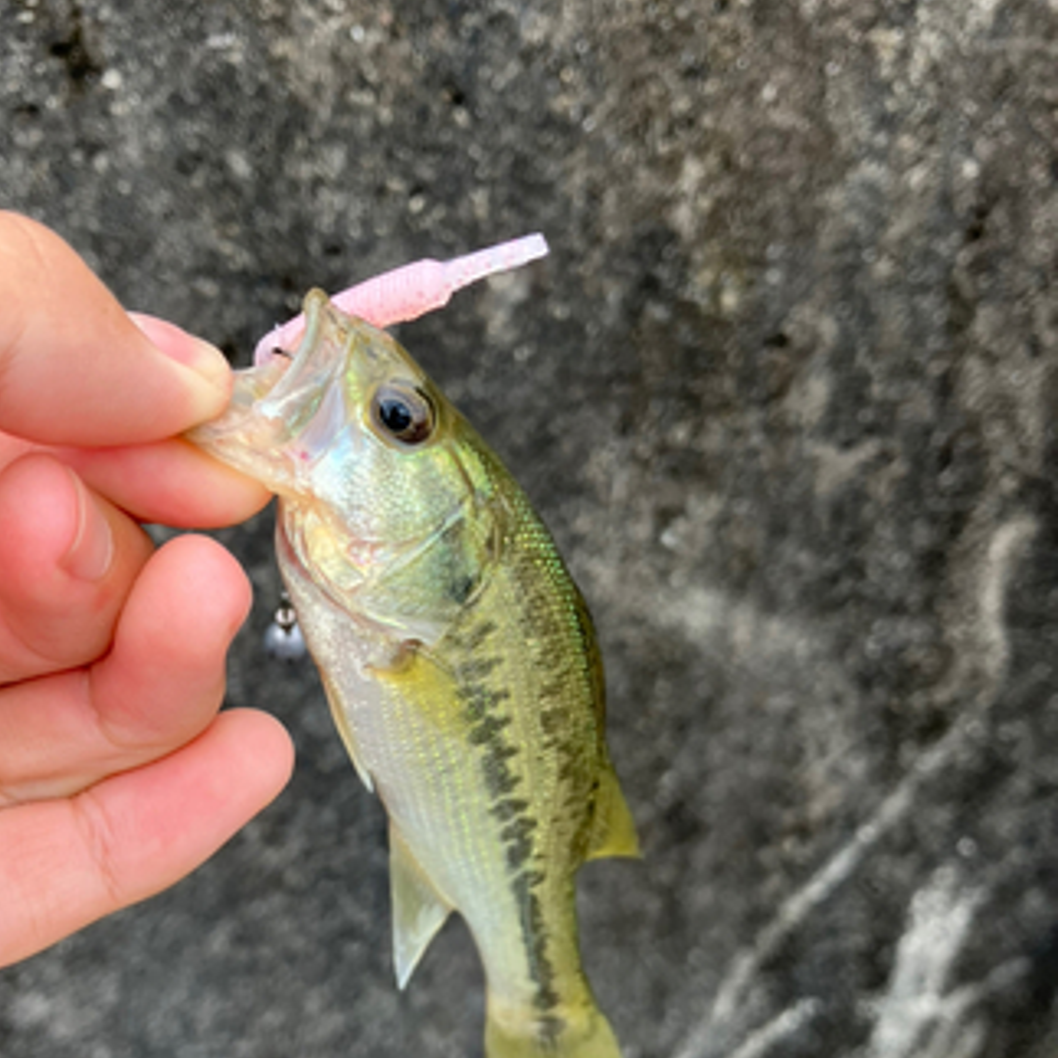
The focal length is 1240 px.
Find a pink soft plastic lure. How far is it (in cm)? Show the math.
Pixel: (411, 289)
Opposite edges: (257, 348), (545, 240)
Size in the image = sqrt((545 - 257)^2 + (348 - 240)^2) = 308 px
True size: about 2.9 cm
Distance from the camera = focal length * true size / size in the image = 1240 * 2.9 / 308 = 11.7 cm
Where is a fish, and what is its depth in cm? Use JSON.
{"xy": [447, 692], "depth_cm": 11.9}
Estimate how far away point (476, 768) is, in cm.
12.3
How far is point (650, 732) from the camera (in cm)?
17.3
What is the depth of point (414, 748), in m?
0.120
